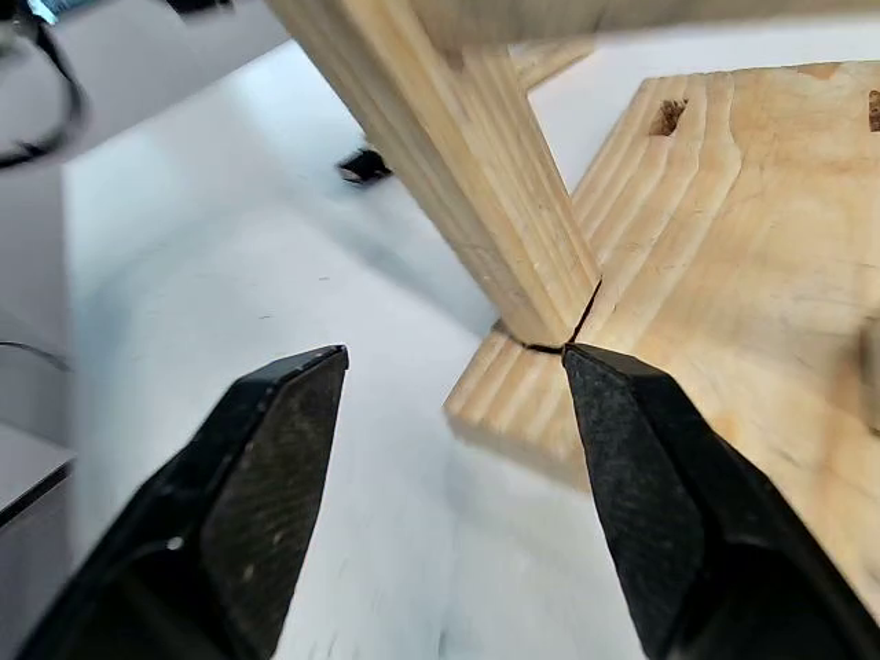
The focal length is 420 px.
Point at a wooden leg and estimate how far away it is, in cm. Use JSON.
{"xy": [450, 120], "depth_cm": 10.5}
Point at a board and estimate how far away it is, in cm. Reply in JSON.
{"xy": [729, 213], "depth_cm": 16.3}
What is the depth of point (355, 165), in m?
0.307
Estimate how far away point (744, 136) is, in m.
0.188
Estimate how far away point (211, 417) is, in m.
0.065
